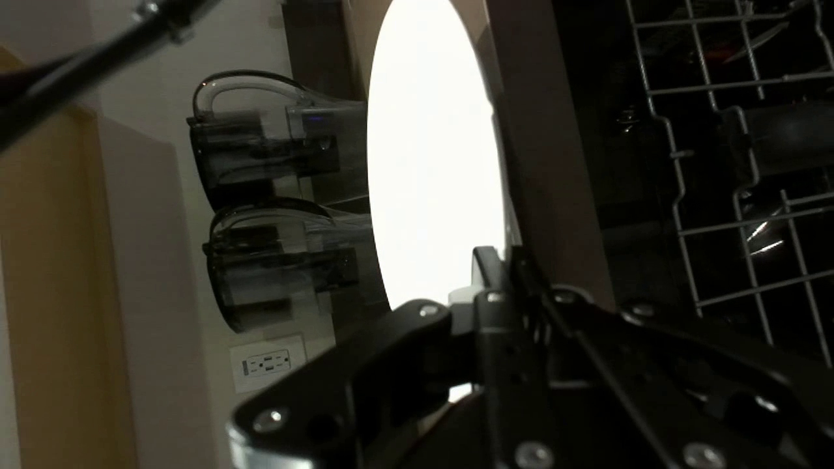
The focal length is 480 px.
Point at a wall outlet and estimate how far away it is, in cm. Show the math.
Position in the image: (264, 359)
Endpoints: (232, 371), (305, 356)
Span in pixels = √((305 - 232)² + (371 - 356)²) = 75 px
Real span ≈ 12.3 cm
Depth = focal length · real span / span in pixels = 480 · 12.3 / 75 = 78.7 cm
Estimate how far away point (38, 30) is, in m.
0.818
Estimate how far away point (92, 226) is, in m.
0.781
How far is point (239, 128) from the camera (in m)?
0.714
